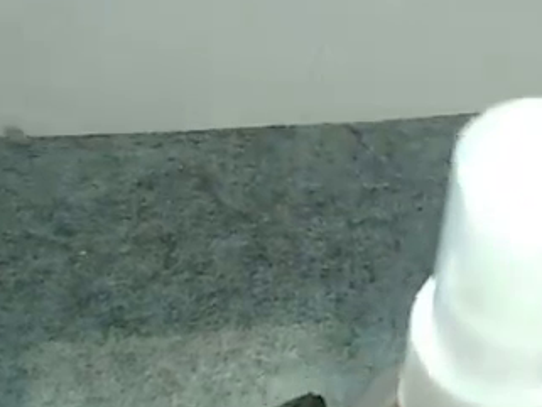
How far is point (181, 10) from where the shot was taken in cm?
27.6

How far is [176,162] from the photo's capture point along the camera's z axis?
29.7cm

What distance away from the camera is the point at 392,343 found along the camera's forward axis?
0.229 meters

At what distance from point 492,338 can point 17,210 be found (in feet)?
0.773

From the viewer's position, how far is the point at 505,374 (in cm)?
7.5

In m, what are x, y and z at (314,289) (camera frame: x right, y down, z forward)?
(0.014, 0.028, 0.247)

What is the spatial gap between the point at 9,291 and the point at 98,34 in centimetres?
9.3

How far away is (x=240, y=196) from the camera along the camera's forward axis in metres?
0.281

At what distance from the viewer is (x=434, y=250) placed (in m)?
0.256

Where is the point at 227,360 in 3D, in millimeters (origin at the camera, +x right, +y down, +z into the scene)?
(-13, 47, 229)

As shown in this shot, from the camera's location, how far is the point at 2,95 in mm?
300

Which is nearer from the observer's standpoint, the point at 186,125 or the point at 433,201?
the point at 433,201

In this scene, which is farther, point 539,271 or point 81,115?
point 81,115

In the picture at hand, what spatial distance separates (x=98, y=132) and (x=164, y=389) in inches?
4.87

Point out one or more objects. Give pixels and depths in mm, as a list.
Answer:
- capped bottle (529, 287): 66 mm

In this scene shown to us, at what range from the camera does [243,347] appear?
0.762 feet

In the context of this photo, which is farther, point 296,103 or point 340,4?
point 296,103

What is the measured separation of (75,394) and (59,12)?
129 millimetres
